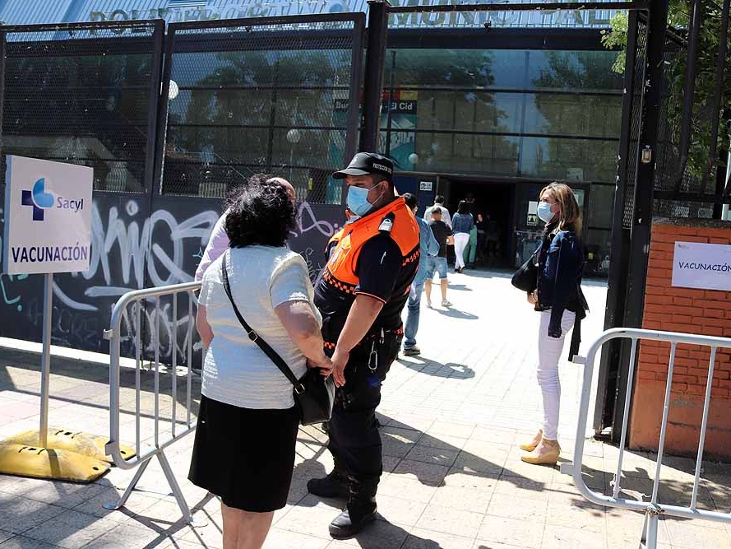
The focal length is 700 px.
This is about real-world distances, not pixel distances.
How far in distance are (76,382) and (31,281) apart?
143 cm

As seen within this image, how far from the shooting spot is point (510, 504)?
4270 mm

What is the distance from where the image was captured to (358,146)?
579cm

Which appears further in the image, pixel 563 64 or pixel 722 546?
pixel 563 64

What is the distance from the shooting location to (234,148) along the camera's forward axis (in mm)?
6396

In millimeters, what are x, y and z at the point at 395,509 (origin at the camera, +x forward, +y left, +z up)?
(4146, -180, -1382)

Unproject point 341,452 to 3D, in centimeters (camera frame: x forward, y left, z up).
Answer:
(389, 13, -98)

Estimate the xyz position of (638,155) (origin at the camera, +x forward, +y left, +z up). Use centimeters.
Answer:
(528, -206, 90)

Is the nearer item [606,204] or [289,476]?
[289,476]

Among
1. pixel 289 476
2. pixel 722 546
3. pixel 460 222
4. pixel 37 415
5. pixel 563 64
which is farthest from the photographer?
pixel 563 64

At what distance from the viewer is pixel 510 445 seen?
532cm

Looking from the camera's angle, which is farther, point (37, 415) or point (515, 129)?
point (515, 129)

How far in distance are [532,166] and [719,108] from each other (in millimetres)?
15051

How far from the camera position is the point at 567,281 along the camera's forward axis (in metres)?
4.76

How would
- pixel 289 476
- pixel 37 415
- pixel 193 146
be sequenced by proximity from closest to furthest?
1. pixel 289 476
2. pixel 37 415
3. pixel 193 146

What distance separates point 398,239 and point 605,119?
17.2 m

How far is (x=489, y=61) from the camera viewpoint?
1949 cm

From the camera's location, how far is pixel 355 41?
5.80m

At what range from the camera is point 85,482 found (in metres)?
4.33

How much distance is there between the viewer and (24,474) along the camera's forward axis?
4349 millimetres

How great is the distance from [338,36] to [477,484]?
12.3 feet

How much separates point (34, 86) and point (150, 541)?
5.40m

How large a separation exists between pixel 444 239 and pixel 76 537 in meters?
8.43
